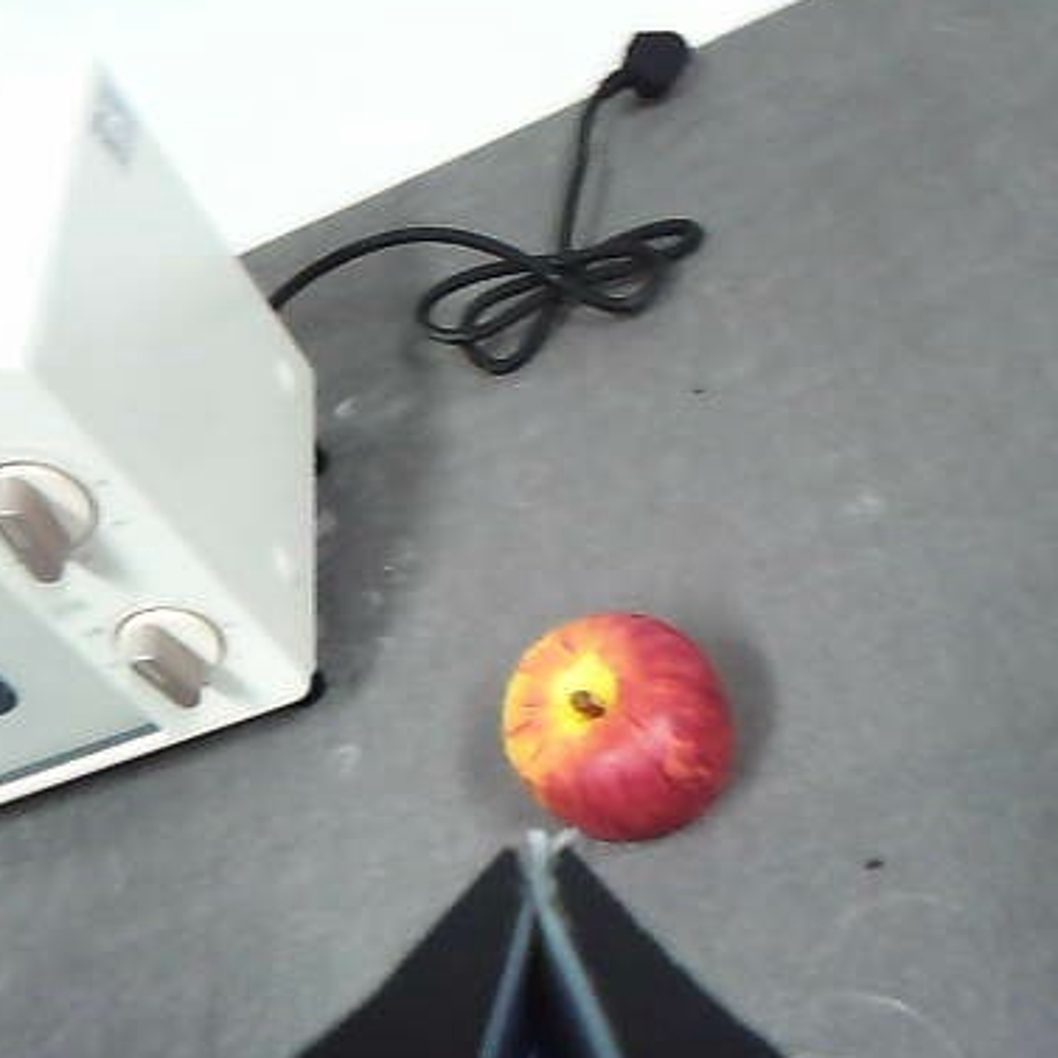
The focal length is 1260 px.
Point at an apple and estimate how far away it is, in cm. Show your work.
Pixel: (615, 725)
Edges: (500, 726), (733, 726)
Size in pixels = 733 - 500 = 233 px
Actual size ≈ 7.6 cm
Distance from the camera = focal length × actual size / size in pixels = 1260 × 7.6 / 233 = 41.1 cm
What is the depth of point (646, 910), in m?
0.416
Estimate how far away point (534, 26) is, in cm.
71.3
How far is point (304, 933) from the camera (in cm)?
45.8
